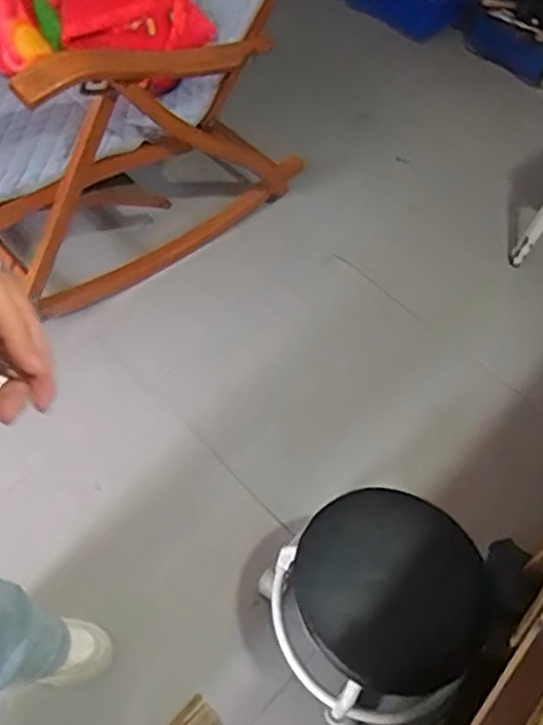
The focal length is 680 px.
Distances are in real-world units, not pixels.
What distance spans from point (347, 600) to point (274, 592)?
0.165m

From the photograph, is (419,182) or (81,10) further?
(419,182)

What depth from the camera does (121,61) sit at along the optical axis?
115.2 centimetres

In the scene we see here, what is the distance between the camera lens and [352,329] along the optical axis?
5.467 feet

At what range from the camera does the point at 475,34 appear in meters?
2.234

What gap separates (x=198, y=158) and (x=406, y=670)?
1.378m

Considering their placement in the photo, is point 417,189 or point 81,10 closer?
point 81,10

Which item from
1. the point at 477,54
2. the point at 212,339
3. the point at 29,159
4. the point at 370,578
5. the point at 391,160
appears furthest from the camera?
the point at 477,54

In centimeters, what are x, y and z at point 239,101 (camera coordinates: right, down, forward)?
(-9.9, -80.3, 205.8)

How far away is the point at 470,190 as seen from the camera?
76.71 inches

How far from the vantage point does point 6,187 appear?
4.061ft

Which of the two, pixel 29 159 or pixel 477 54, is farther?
pixel 477 54

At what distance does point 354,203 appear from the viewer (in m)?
1.944

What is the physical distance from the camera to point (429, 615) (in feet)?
3.414

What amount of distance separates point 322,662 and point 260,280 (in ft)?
3.144

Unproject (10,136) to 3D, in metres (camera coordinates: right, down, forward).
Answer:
(-0.513, -0.444, 1.305)

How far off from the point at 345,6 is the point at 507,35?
1.757ft

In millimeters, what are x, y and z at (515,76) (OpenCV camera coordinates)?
(774, -908, 2153)

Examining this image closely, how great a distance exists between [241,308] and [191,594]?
695mm

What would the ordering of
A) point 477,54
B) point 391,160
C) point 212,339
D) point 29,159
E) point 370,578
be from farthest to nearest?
1. point 477,54
2. point 391,160
3. point 212,339
4. point 29,159
5. point 370,578

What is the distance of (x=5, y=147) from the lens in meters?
1.286

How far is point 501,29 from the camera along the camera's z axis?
2171 millimetres

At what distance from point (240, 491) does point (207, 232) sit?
0.703 m
